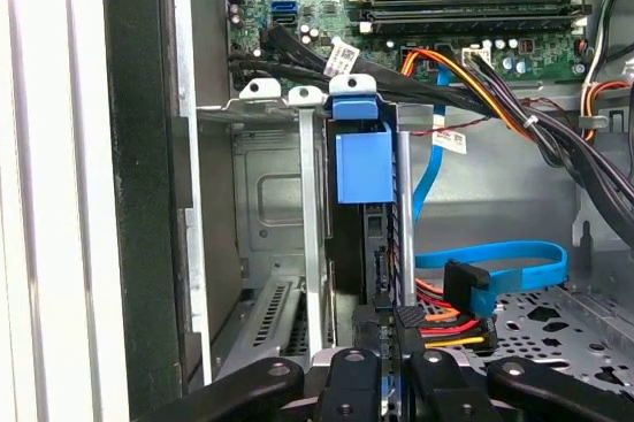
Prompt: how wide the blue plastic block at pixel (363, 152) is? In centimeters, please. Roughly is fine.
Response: 2 centimeters

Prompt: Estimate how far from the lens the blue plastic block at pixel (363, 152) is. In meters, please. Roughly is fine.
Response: The camera is 0.17 meters from the blue plastic block at pixel (363, 152).

